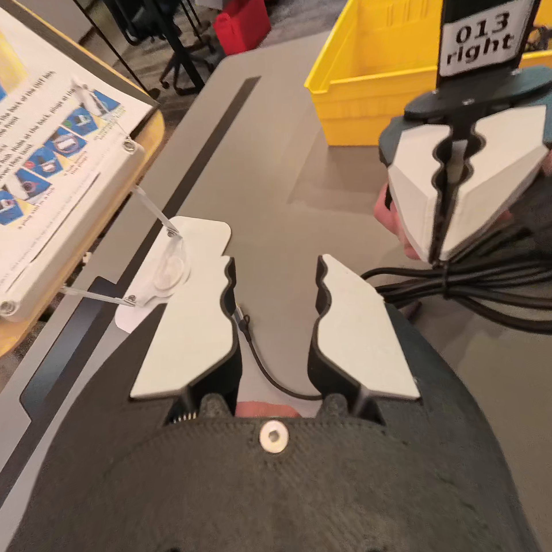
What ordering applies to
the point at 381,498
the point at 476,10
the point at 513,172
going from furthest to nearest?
the point at 476,10 → the point at 513,172 → the point at 381,498

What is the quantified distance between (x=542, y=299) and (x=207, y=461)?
0.376ft

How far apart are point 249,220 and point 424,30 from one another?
389 millimetres

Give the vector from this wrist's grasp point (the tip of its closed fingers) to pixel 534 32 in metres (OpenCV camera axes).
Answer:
(0.338, -0.308, 0.160)

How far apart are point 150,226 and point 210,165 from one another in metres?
0.179

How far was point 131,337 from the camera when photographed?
3.01 inches

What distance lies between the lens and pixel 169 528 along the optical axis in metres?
0.038

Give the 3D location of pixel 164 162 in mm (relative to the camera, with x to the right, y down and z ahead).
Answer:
(-270, -275, 561)

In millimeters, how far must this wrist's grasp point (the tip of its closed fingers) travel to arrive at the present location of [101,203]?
216

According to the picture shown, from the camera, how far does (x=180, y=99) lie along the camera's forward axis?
2306 mm

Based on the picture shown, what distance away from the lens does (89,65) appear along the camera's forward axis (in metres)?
0.254

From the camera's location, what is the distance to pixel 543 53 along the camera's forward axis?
0.639 ft

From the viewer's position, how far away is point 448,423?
54 millimetres

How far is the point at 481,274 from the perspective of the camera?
0.093 metres

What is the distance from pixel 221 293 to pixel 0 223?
10.57 inches

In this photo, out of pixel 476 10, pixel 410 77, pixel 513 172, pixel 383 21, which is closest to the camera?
pixel 513 172

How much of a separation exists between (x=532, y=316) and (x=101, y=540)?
1.037 ft

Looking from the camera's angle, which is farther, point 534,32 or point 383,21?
point 383,21

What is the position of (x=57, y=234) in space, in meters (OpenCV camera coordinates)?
(-0.207, -0.039, 0.219)

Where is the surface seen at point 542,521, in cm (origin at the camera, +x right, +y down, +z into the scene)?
(19.2, 17.7, 16.7)

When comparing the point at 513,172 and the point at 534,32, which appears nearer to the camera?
the point at 513,172

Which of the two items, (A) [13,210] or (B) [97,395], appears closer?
(B) [97,395]

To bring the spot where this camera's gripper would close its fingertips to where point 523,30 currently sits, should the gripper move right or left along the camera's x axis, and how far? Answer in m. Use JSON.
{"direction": "right", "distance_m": 0.141}

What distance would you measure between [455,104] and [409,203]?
8.8 cm

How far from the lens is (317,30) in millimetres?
1883

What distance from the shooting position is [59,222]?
8.95 inches

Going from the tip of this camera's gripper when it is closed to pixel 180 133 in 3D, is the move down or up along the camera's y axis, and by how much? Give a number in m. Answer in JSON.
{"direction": "up", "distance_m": 0.351}
